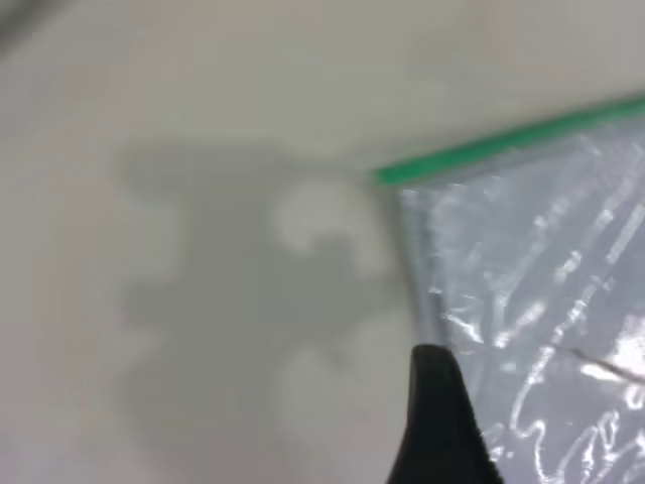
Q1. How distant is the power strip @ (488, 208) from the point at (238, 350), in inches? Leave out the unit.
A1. Power strip not found.

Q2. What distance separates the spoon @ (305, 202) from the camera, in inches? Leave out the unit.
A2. Not in this picture.

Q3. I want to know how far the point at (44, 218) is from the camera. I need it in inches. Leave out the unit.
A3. 12.8

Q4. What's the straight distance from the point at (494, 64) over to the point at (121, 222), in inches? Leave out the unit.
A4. 8.8

